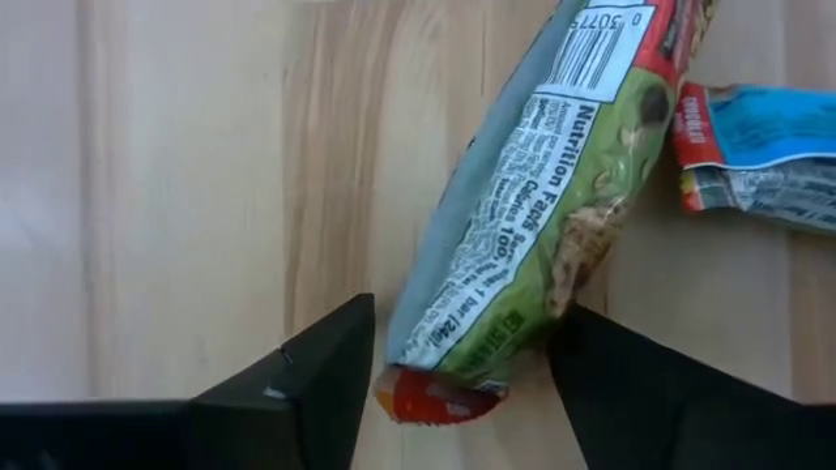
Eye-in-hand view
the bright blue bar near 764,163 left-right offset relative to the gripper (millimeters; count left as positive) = -59
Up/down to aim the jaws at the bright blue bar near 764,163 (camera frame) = up
